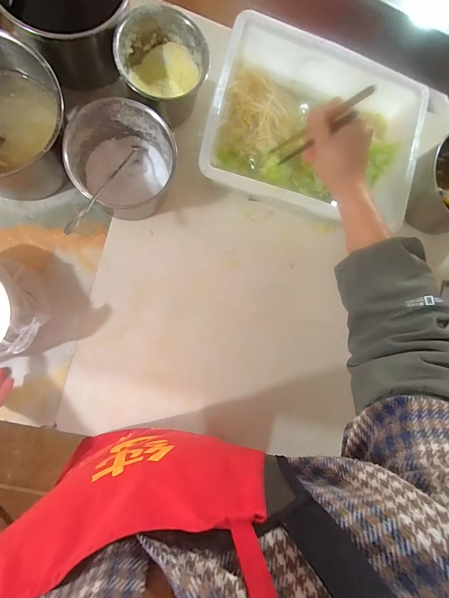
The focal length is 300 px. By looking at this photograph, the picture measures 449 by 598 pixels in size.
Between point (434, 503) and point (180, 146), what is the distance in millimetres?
612

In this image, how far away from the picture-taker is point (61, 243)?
529mm

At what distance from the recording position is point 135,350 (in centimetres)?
54.9

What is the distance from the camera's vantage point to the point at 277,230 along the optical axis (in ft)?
1.98

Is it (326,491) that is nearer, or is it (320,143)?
(326,491)

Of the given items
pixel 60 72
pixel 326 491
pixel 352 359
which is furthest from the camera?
pixel 60 72

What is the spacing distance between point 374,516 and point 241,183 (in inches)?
17.57

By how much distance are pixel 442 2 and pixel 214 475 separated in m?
1.22

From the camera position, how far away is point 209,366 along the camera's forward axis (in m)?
0.58

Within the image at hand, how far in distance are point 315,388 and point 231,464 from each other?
38.3 cm

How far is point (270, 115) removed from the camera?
1.835 ft

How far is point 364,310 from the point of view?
0.36 meters

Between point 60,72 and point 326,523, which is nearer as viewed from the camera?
point 326,523

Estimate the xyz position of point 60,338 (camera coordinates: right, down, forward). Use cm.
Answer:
(-28.7, 6.9, 52.2)

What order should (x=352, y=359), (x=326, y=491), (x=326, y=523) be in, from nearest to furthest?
(x=326, y=523)
(x=326, y=491)
(x=352, y=359)

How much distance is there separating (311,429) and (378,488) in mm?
391

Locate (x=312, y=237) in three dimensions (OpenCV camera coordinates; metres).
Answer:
(0.176, -0.124, 0.620)

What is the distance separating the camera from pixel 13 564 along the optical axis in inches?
7.86

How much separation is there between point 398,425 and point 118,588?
0.791 ft

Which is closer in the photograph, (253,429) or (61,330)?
(61,330)

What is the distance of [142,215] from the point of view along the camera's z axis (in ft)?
1.80

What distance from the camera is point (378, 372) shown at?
1.023ft

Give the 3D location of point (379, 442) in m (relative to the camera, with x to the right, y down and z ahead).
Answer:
(0.135, 0.126, 0.267)
